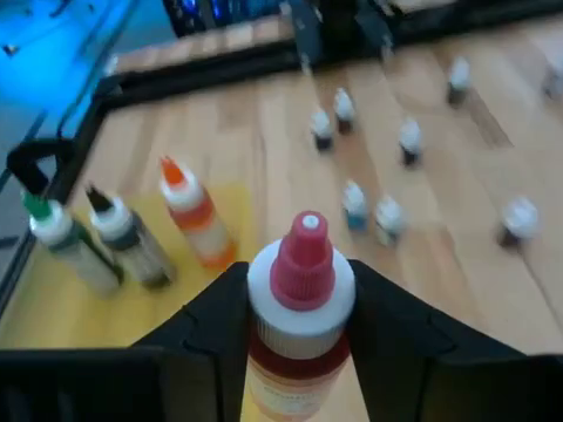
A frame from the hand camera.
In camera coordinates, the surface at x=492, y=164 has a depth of 36.3 cm.
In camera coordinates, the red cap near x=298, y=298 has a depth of 8.5 cm.
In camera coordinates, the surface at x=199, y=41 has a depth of 65.1 cm.
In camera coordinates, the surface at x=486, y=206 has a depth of 33.3 cm.
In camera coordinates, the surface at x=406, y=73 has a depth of 48.6 cm.
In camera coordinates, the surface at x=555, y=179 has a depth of 33.7 cm.
